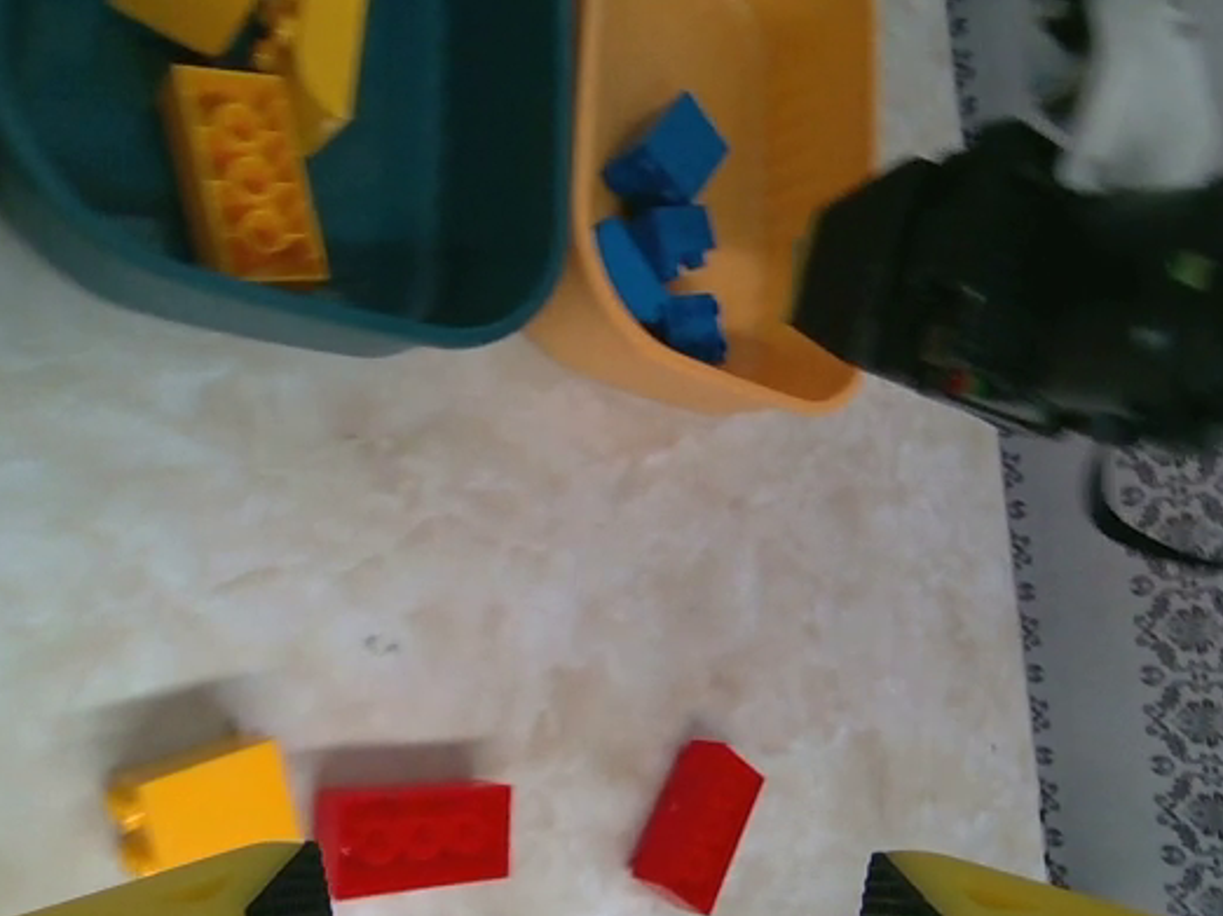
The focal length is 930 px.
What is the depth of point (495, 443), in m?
0.354
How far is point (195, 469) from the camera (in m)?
0.286
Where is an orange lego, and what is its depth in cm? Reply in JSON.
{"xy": [233, 125], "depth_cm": 27.7}
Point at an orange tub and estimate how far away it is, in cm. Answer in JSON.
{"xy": [774, 57], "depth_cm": 45.7}
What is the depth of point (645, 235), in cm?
37.4
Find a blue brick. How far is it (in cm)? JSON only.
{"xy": [680, 151], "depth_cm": 37.9}
